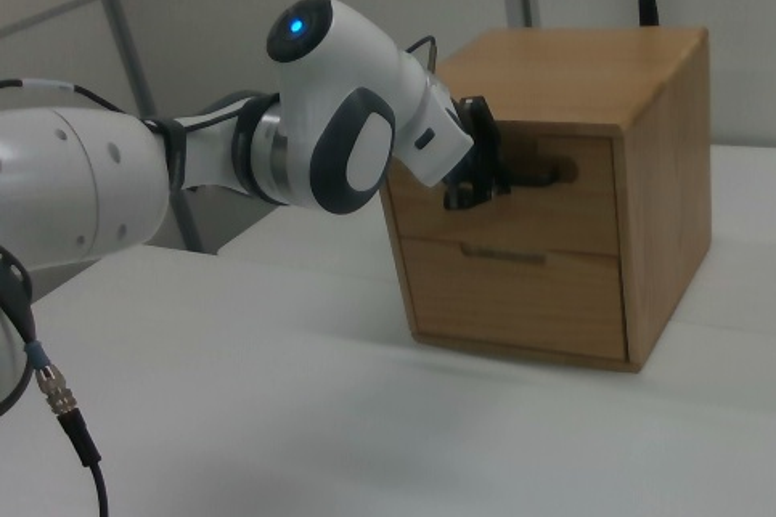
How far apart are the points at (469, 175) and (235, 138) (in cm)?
26.6
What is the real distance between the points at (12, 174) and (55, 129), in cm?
5.1
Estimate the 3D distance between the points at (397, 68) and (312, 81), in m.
0.091
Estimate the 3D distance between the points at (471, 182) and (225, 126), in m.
0.296
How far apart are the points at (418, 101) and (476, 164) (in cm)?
14.2
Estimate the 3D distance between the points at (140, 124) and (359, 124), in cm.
19.8
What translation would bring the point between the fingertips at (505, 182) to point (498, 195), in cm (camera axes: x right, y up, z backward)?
-0.7, -1.9, 2.2
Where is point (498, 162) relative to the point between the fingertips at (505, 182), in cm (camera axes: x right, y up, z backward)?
-0.7, 1.6, 3.2
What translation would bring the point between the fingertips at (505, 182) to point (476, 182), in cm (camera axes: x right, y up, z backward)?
-3.2, -0.7, 4.2
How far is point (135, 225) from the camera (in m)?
0.701
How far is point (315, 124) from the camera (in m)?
0.845
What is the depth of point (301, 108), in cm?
84.4
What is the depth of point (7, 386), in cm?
58.2
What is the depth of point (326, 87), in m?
0.841
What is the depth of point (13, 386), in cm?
58.8
